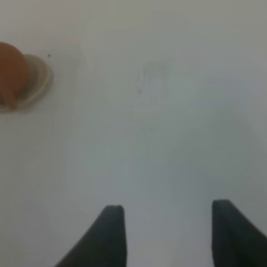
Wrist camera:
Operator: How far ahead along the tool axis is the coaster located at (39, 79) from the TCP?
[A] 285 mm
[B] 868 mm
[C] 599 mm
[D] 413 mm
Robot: D
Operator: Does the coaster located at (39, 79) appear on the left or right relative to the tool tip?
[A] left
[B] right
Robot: A
